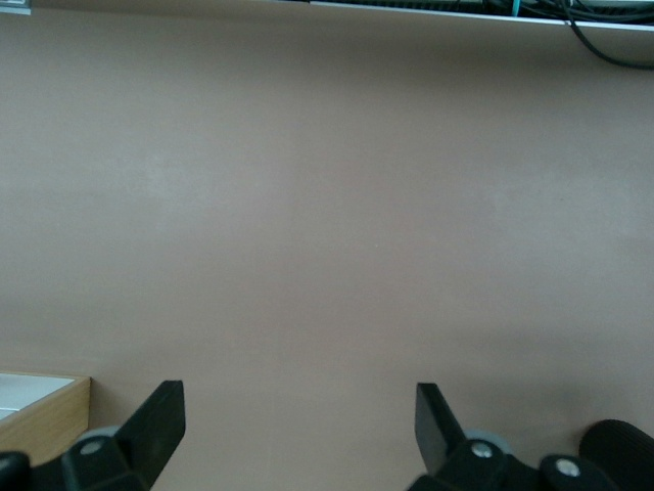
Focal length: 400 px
Query: what is distance of the spot at pixel <546, 417> to the camera
No need to be exact. Don't use digits.
Result: Twenty-two inches
Query: how far between the spot at pixel <301, 94> and the spot at pixel <599, 78>
No need to be exact. Don't use digits.
Result: Sixteen inches
Query: i need the depth for the spot at pixel <301, 94>
No need to be exact. Don't use digits.
Result: Twenty-two inches
Query: Compute the norm of the vector from the spot at pixel <95, 444> to the spot at pixel <526, 398>. No need to be exact. Don't use digits.
Result: Twenty-three inches
Query: Not the pixel distance, the real one: how far is the spot at pixel <311, 282> from the spot at pixel <546, 417>? No need to be exact. Don't use digits.
Result: Fifteen inches
Query: Give the depth of the spot at pixel <270, 143> relative to the camera. No need to be exact. Don't use digits.
Result: Twenty-two inches
Query: What depth does the camera see the spot at pixel <526, 398> at? No need to be exact. Don't use digits.
Result: Twenty-two inches
